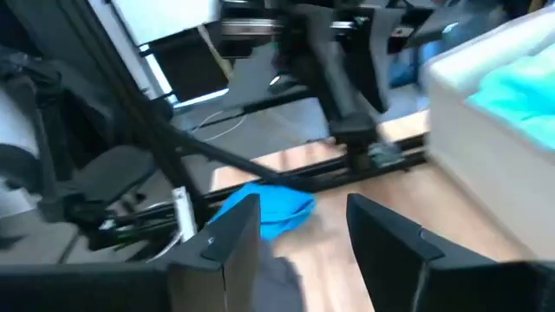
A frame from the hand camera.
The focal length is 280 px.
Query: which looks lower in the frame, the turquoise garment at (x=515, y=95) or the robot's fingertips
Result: the robot's fingertips
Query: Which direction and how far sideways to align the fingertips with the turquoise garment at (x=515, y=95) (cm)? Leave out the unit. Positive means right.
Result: +31.2
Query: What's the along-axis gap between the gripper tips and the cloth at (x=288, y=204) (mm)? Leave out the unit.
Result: 384
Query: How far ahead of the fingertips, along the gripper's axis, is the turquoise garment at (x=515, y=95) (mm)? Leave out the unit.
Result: 295
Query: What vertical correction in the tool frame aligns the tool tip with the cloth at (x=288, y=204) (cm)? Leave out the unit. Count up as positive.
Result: -22.1
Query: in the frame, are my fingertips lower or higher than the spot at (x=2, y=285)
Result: higher
